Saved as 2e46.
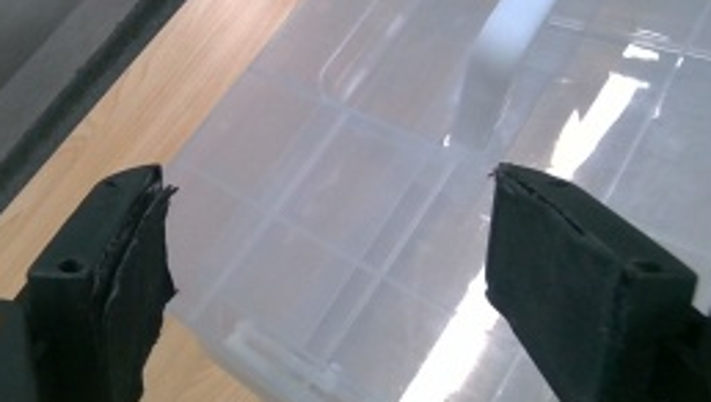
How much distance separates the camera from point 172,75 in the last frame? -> approx. 49.4 centimetres
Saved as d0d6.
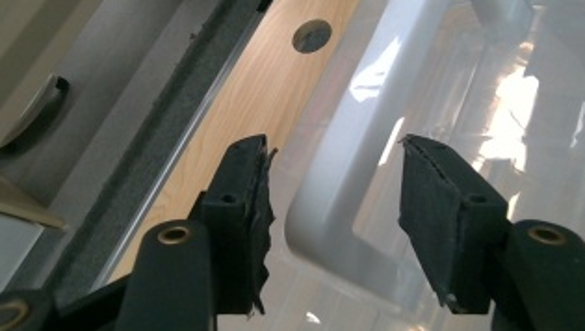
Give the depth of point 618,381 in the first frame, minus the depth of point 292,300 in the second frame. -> -27.8 centimetres
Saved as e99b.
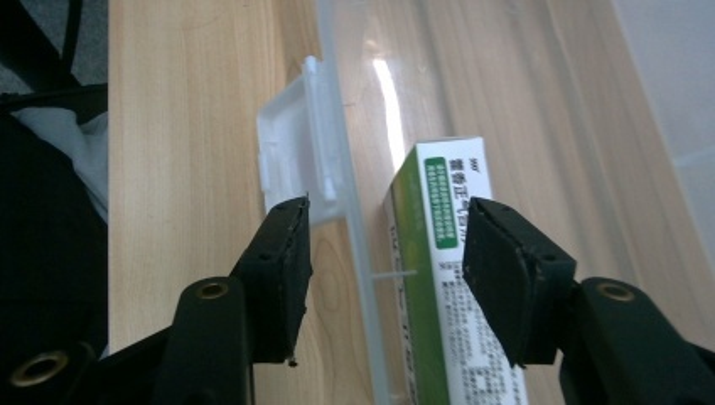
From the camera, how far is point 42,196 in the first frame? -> approx. 45.8 centimetres
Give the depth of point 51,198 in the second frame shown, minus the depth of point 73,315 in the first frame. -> 142.0 centimetres
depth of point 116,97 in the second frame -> approx. 157.0 centimetres
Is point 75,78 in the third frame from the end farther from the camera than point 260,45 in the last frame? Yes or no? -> yes
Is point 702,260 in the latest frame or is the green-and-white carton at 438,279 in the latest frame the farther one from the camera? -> point 702,260 in the latest frame
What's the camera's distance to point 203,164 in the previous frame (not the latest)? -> approx. 46.1 centimetres
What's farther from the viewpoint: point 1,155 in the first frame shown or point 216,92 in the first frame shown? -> point 1,155 in the first frame shown
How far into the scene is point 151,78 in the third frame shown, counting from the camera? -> approx. 24.8 centimetres
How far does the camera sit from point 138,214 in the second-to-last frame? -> approx. 128.5 centimetres
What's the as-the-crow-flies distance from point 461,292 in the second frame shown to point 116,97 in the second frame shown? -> approx. 168.3 centimetres
